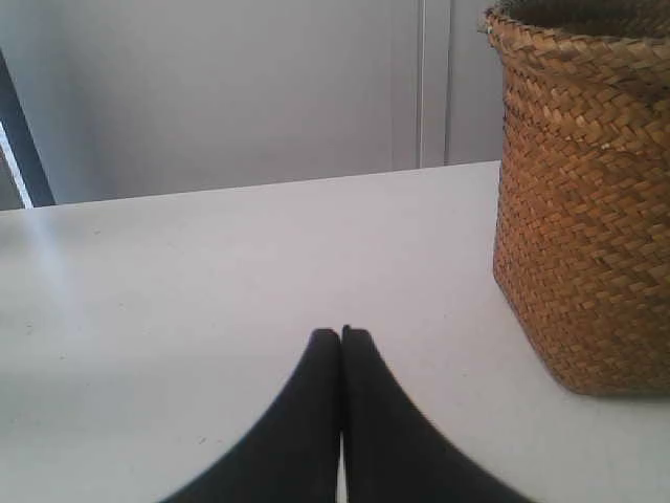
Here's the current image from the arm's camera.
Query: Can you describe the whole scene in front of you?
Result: A pale, mostly bare surface stretches out in front of me, with a brown woven basket standing on the right, partly cut off by the edge of the view. Behind the surface is a plain grey upright panel or wall. The dark tips of my gripper point in from the bottom of the view.
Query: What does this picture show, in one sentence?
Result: It shows a brown woven basket at the right of a light-coloured surface, with a grey backdrop behind and dark gripper fingers at the bottom.
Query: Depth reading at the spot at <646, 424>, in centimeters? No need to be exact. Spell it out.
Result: Thirty-two centimetres.
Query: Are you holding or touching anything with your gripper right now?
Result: No, my gripper doesn't appear to be holding or touching anything.
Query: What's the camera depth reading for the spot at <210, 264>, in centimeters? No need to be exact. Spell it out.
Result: Fifty-five centimetres.
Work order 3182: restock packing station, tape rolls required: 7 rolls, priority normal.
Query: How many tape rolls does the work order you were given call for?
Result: 7 rolls
